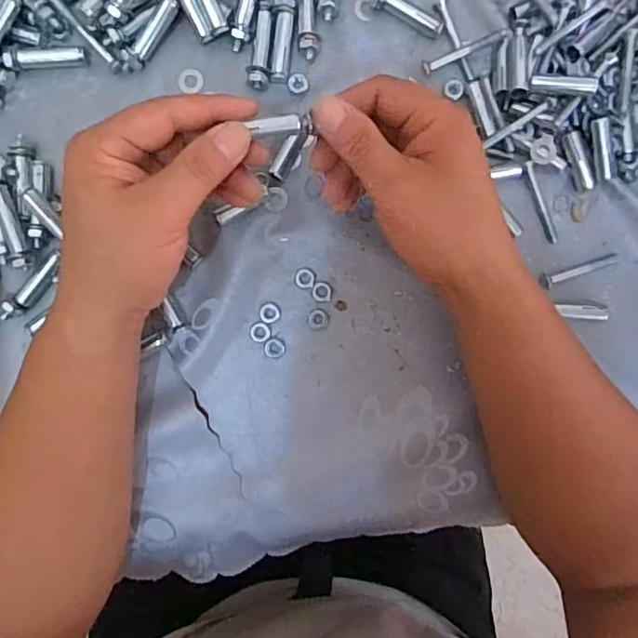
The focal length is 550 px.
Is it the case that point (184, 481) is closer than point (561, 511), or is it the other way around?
point (561, 511)

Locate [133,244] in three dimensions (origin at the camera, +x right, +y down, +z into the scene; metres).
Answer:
(-0.089, -0.036, 0.267)

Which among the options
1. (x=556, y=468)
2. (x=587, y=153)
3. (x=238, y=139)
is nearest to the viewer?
(x=238, y=139)

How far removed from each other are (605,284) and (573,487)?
147 mm

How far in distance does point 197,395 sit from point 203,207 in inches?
4.90

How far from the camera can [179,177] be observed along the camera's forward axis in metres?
0.266

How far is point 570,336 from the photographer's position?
0.312m

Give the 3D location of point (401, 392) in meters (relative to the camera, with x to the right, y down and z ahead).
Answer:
(0.056, 0.049, 0.373)

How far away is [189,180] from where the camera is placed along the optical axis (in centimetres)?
26.8

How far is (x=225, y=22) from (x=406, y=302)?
0.215 metres

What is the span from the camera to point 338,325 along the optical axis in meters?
0.371

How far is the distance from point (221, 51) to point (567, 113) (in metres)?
0.228

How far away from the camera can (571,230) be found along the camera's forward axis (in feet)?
1.228

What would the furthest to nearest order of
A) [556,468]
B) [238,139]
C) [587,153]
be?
[587,153] → [556,468] → [238,139]

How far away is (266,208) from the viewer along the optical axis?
1.204ft

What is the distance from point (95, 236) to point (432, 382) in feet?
0.752

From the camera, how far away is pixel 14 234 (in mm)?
347

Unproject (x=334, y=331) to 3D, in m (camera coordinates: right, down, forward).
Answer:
(0.010, 0.008, 0.371)

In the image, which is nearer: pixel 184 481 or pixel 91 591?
pixel 91 591

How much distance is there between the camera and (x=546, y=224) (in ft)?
1.222

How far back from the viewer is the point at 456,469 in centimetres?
37.3

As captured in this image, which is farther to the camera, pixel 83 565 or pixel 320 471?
pixel 320 471

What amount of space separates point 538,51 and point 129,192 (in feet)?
0.897
